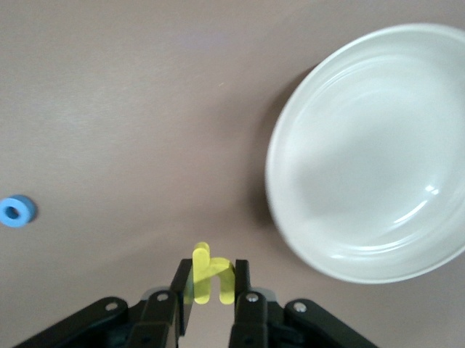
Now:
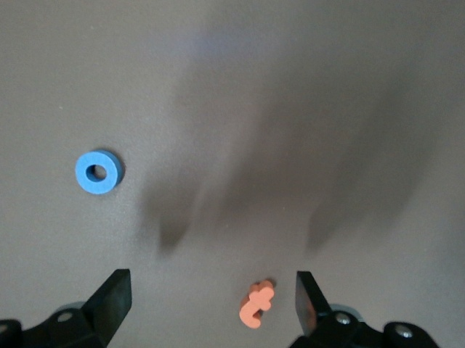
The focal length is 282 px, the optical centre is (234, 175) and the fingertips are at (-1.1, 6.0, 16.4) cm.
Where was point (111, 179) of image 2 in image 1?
[25, 217]
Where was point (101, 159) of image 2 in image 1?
[15, 203]
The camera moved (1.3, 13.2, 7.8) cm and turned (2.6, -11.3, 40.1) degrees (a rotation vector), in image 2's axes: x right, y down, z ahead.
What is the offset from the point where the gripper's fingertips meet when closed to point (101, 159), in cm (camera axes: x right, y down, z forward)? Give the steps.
In image 1: (15, 203)
Lens distortion: small
Without the rotation = (15, 203) rotated by (-2.6, 11.3, -40.1) degrees = (151, 317)
Disparity in y = 317 - 159 = 158 px
Pixels from centre = 317 - 175 = 142 px
Depth = (focal length * move down - pixels from centre * move ahead) / disparity = (282 * 13.2 - 142 * 7.8) / 158 = (3722.4 - 1107.6) / 158 = 2614.8 / 158 = 16.5 cm
Right of the camera = (x - centre x) * depth / focal length = (101 - 234) * 16.5 / 282 = -7.8 cm
Down from the camera = (y - centre y) * depth / focal length = (159 - 175) * 16.5 / 282 = -0.9 cm
Offset = (right, down, depth) - fingertips = (-7.8, -0.9, 16.5) - (-1.1, 6.0, 16.4) = (-6.7, -6.9, 0.1) cm
Between the fingers? no
